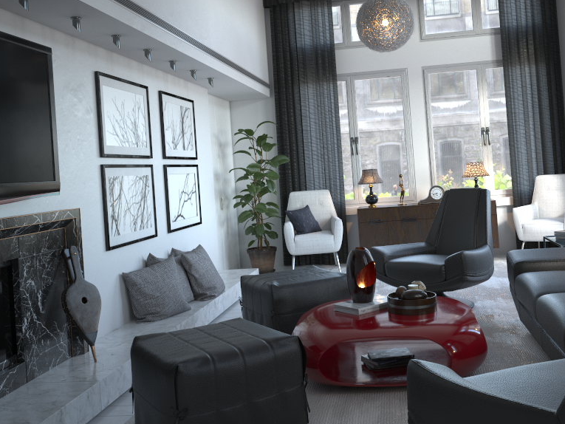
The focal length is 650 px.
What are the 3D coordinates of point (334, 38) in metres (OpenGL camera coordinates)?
(0.58, 1.94, -7.16)

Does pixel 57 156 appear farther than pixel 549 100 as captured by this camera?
No

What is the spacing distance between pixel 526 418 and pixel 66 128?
2.85 metres

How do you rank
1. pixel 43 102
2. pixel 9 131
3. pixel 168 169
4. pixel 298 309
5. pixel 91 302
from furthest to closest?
1. pixel 168 169
2. pixel 298 309
3. pixel 91 302
4. pixel 43 102
5. pixel 9 131

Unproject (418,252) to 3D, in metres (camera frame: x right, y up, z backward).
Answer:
(1.01, -0.30, -4.87)

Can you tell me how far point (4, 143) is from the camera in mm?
2862

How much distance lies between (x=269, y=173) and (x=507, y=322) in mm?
3167

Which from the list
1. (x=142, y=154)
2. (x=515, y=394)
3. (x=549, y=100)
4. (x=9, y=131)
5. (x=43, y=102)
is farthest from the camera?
(x=549, y=100)

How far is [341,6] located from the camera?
23.3 ft

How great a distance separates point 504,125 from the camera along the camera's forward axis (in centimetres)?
690

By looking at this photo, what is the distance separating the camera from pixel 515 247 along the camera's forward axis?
695 cm

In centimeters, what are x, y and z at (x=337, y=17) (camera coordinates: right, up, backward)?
(62, 217, -714)

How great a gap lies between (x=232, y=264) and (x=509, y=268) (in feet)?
12.2

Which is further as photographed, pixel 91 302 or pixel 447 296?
pixel 447 296

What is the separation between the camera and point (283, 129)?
7227 millimetres

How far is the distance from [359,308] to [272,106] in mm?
4413

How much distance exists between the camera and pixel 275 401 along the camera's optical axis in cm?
260

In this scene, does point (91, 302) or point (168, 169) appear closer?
point (91, 302)

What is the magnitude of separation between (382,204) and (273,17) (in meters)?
2.40

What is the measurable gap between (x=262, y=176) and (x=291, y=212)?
0.49 meters

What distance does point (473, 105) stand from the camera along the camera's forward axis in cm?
694

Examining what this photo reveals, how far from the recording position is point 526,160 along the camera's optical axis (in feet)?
22.2

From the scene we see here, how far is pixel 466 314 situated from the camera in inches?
126
